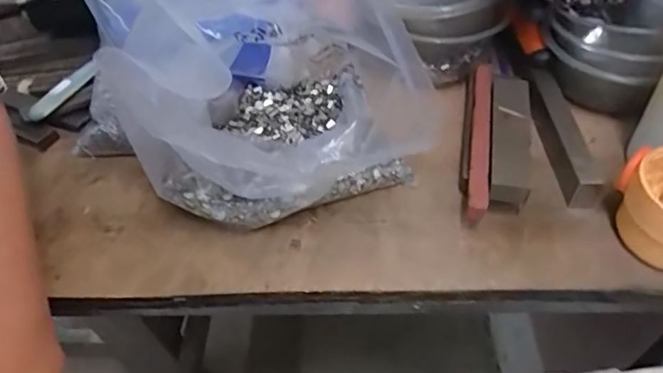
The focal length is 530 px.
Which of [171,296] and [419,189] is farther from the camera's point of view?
[419,189]

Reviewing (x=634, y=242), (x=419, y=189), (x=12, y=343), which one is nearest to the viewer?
(x=12, y=343)

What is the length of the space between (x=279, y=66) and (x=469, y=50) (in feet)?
0.49

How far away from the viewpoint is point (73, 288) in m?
0.32

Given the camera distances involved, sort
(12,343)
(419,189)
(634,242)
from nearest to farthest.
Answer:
(12,343) → (634,242) → (419,189)

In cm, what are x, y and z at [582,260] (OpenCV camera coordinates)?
(15.2, 4.5, 31.9)

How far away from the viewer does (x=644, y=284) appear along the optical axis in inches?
11.97

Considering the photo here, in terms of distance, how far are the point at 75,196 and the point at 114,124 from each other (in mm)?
58

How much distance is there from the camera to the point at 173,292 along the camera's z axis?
1.035 ft

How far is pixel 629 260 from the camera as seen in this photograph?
31.9 cm

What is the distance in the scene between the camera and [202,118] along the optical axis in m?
0.37

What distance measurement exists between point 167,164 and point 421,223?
0.17 meters

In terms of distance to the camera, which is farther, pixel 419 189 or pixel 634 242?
pixel 419 189

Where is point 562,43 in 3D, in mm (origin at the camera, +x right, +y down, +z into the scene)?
(168, -104, 383)

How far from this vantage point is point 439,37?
38.0cm

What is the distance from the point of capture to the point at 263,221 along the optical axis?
33.3 cm

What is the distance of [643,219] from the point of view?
0.974ft

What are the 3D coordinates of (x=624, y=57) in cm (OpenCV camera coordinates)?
(19.7, -8.7, 35.5)

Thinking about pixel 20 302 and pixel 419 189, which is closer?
pixel 20 302

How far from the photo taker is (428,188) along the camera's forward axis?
36.1 centimetres

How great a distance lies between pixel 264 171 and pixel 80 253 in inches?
5.06

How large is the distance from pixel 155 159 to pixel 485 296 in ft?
0.75

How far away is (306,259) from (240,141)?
0.09 meters
